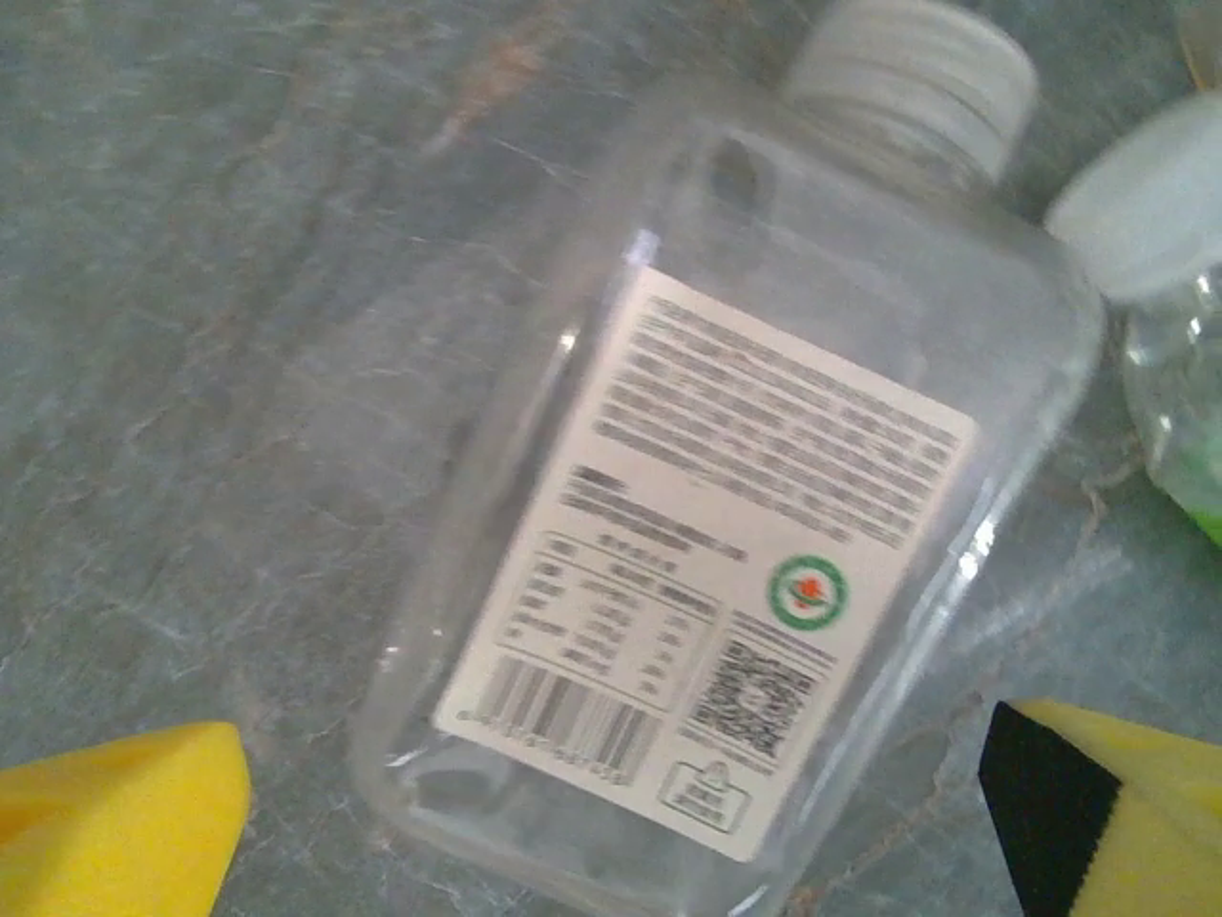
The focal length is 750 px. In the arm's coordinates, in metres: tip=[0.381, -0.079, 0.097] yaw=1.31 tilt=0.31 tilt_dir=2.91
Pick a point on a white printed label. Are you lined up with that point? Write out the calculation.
White printed label: at (739, 491)
Where the gripper would land: (615, 641)
Offset right in the picture ~ 0.021 m
Offset up in the picture ~ 0.025 m
Picture right, in the arm's axes = (cos(yaw), sin(yaw)) = (cos(1.31), sin(1.31)) = (0.258, 0.966)
Picture up, in the arm's axes = (-sin(yaw), cos(yaw)) = (-0.966, 0.258)
Move = offset right * picture right + offset up * picture up = 0.021 * (0.258, 0.966) + 0.025 * (-0.966, 0.258) = (-0.019, 0.027) m
Target = tip + move = (0.381, -0.079) + (-0.019, 0.027) = (0.362, -0.052) m
Length of the move = sqrt((-0.019)**2 + 0.027**2) = 0.033 m
Lined up (within 0.02 m)? 0.033 >= 0.02, so no
